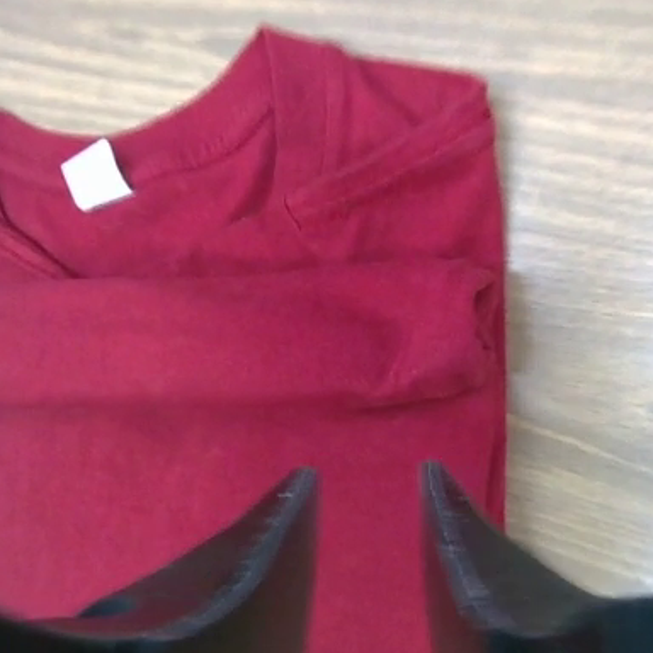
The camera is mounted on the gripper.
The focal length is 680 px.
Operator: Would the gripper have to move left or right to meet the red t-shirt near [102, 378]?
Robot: Left
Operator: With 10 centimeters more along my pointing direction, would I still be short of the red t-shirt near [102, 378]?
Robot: No
